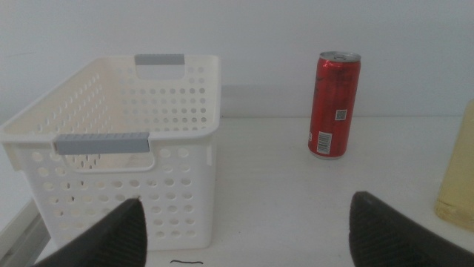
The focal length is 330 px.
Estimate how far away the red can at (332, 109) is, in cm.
46.6
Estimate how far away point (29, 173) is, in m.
0.275
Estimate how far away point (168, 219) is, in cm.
31.8
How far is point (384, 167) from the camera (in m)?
0.482
